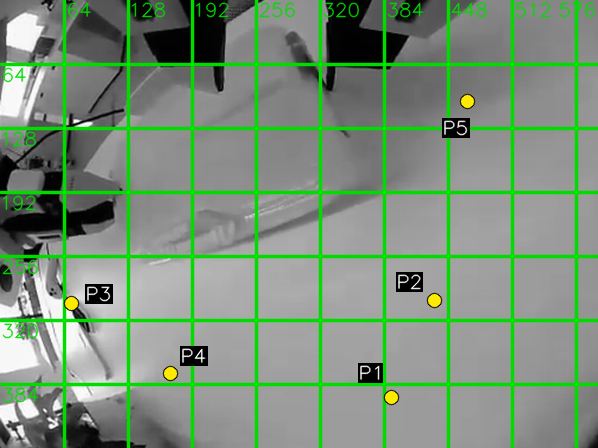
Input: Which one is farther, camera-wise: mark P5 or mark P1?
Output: Mark P1
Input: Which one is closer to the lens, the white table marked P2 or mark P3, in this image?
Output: The white table marked P2
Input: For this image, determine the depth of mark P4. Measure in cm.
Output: 26.0 cm
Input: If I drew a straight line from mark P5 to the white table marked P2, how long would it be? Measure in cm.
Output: 13.6 cm
